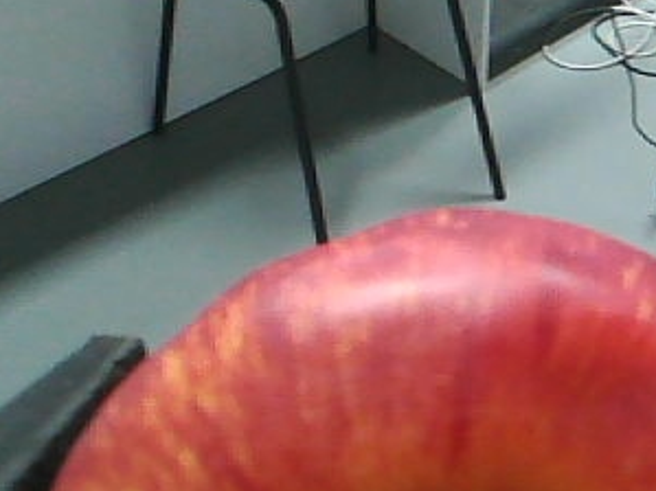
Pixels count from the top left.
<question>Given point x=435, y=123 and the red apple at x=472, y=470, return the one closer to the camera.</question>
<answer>The red apple at x=472, y=470.</answer>
